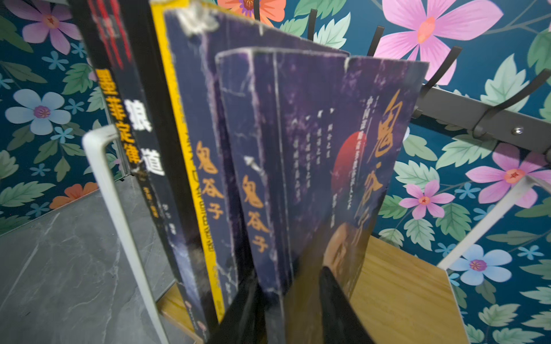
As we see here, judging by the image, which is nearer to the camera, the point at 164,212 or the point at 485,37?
the point at 164,212

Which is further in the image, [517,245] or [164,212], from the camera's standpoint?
[517,245]

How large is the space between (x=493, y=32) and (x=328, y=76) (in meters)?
0.297

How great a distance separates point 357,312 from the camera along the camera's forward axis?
0.655ft

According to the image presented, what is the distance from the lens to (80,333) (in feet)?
0.951

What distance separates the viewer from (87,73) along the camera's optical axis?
0.443 metres

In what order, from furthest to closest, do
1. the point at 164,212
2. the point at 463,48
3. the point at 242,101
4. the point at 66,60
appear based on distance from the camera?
the point at 66,60 → the point at 463,48 → the point at 164,212 → the point at 242,101

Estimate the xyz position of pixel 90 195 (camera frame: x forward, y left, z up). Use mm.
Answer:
(476, 486, -69)

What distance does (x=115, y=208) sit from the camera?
102 millimetres

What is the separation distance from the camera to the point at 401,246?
383mm

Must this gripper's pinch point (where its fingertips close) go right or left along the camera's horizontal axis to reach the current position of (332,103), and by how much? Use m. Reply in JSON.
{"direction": "right", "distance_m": 0.018}

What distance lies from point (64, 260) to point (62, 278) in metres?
0.035

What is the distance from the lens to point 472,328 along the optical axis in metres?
0.394

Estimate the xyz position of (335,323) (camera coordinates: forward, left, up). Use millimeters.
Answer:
(66, -16, -50)

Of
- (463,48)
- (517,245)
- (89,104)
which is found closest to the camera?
(463,48)

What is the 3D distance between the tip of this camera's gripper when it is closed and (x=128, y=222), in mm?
93

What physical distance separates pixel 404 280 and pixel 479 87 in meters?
0.250

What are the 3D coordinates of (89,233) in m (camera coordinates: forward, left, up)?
(0.403, 0.414, -0.133)

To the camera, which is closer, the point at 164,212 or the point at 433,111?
the point at 164,212

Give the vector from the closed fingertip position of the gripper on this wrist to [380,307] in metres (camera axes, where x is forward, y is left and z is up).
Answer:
(0.115, -0.101, -0.093)

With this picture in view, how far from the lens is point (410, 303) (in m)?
0.220

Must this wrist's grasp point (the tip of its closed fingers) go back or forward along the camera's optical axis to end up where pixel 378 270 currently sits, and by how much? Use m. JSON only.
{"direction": "forward", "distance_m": 0.150}

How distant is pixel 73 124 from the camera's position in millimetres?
453

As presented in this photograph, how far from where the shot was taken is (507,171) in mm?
275

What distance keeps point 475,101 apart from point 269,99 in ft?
0.952

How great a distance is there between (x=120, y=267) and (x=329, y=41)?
0.525m

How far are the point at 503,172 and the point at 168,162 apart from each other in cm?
40.9
